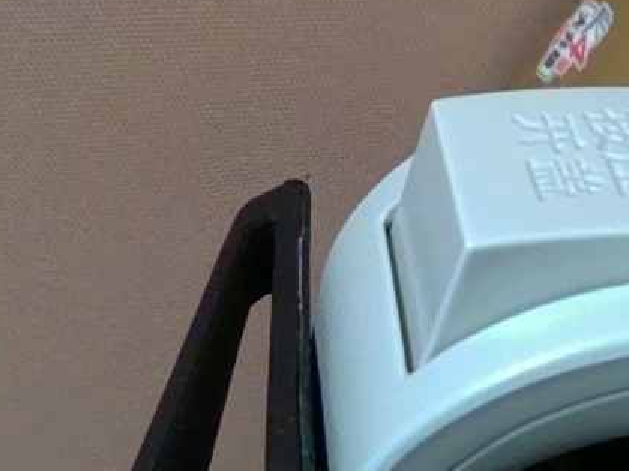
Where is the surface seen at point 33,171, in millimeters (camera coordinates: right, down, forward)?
(-83, -19, 292)

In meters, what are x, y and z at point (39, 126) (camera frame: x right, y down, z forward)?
(-0.079, -0.031, 0.286)

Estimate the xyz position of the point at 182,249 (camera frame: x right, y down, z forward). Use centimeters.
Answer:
(-4.3, 0.5, 32.5)

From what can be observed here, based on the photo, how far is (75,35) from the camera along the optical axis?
275 millimetres

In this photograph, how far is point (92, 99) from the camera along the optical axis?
28.7 cm

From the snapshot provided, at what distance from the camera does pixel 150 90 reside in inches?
11.47

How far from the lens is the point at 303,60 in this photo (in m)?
0.302

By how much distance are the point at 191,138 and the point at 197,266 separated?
0.048m

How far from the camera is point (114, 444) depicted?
1.181ft

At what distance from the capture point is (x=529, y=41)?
1.066 feet

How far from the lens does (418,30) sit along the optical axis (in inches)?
12.19

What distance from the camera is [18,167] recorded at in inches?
11.43

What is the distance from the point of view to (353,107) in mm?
316
